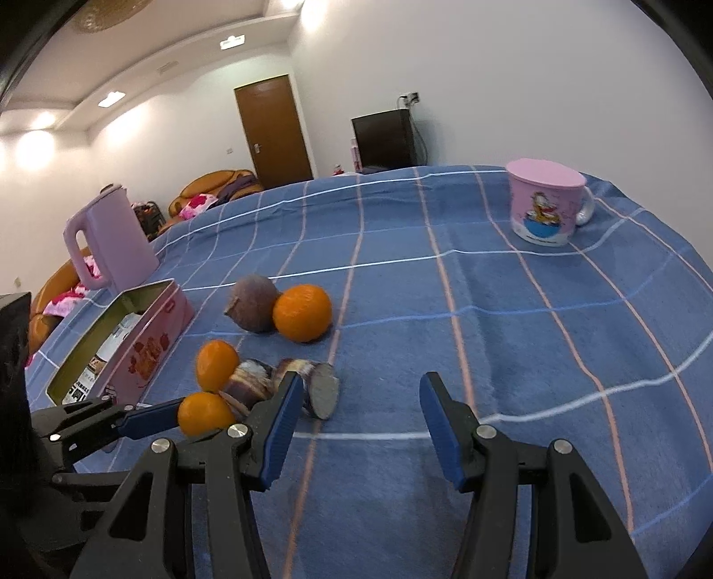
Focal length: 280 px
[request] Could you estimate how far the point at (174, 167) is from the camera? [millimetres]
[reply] 3055 mm
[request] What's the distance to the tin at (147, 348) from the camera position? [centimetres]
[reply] 20.5 cm
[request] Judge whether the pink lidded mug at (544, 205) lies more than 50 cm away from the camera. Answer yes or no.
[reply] no
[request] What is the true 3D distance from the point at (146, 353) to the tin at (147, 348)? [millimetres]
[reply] 6 mm
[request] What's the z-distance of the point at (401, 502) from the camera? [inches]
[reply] 4.1 in
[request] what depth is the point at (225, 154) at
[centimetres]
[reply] 335.2 cm
